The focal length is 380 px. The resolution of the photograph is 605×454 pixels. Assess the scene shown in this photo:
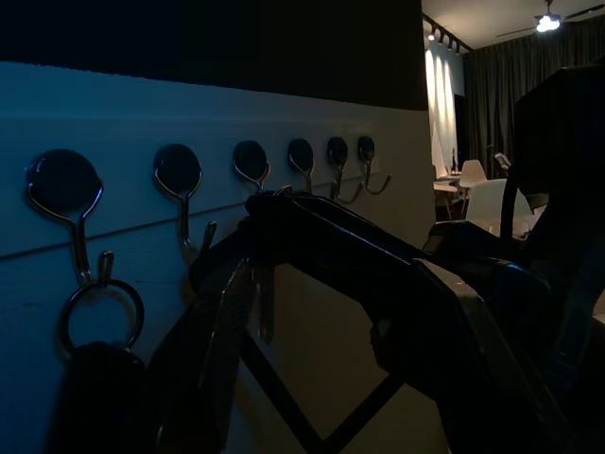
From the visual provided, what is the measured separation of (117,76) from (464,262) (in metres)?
0.131

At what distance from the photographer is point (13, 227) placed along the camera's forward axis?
10.0 cm

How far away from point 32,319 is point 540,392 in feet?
0.403

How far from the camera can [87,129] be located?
11.6 cm

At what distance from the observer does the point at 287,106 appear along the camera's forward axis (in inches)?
7.89

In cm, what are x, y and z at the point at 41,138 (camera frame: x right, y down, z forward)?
(-7.4, -2.6, 10.6)

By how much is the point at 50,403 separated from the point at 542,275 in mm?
156

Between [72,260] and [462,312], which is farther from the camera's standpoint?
[72,260]

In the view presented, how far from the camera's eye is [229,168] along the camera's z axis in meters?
0.165

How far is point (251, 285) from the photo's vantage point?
108 millimetres

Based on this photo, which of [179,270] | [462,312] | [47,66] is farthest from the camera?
[179,270]

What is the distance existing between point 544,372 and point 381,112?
0.749 ft

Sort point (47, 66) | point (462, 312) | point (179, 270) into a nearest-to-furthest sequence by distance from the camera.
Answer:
point (462, 312) → point (47, 66) → point (179, 270)

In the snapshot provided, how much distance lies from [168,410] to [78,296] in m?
0.067

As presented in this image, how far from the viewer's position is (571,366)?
105mm

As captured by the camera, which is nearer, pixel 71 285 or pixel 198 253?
pixel 71 285

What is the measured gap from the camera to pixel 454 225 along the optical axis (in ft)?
0.436

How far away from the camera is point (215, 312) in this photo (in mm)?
79

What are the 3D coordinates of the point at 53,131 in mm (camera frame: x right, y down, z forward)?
(-72, -28, 109)

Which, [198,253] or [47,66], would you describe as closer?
[47,66]

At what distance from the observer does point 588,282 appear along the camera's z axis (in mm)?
113

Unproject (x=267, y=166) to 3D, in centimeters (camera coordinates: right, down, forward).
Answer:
(-1.7, -3.0, 18.4)

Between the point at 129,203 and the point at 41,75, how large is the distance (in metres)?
0.044
